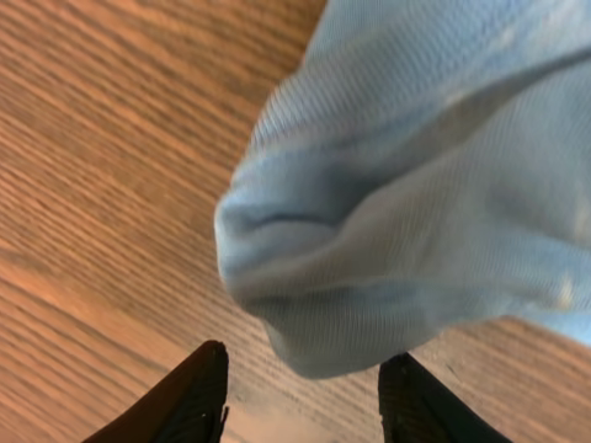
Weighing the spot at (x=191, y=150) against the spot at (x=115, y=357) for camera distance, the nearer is the spot at (x=191, y=150).
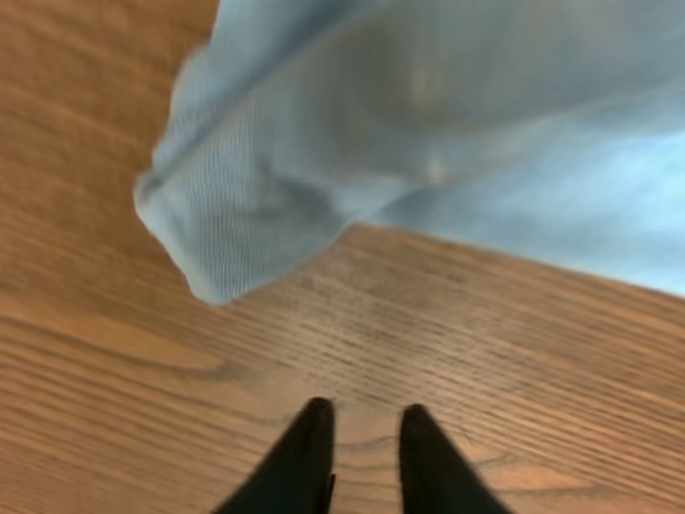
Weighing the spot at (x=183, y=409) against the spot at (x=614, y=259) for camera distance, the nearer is the spot at (x=614, y=259).
